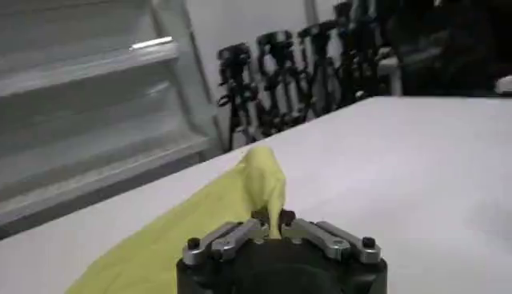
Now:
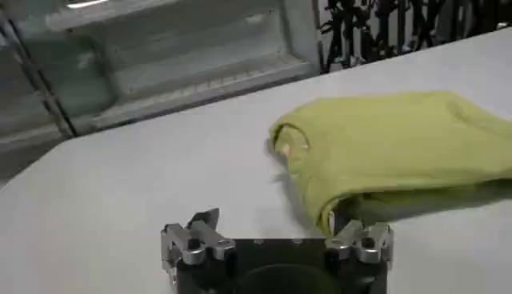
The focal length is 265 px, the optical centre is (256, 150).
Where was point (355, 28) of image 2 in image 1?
[249, 100]
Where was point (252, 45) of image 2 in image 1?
[151, 122]
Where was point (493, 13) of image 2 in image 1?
[351, 85]
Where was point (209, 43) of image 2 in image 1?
[100, 124]
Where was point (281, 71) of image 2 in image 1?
[182, 148]
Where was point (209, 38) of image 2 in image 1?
[100, 119]
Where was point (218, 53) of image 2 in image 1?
[112, 133]
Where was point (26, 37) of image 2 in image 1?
out of view
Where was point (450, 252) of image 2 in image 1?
out of view
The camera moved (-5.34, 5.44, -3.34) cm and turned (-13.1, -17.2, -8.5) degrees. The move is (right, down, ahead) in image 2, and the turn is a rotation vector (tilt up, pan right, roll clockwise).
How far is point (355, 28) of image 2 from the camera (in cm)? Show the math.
In image 1: (249, 100)
Lens distortion: small
With the camera's turn undone = (249, 100) rotated by (13.1, 17.2, 8.5) degrees = (347, 35)
Shift in x = 347 - 355 = -8 px, too small to triangulate
Depth: about 109.6 cm
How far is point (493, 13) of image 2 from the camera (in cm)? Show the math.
In image 1: (351, 85)
Lens distortion: small
With the camera's turn undone = (351, 85) rotated by (13.1, 17.2, 8.5) degrees = (488, 22)
Shift in y = 22 - 13 = 9 px, too small to triangulate
Depth: about 115.1 cm
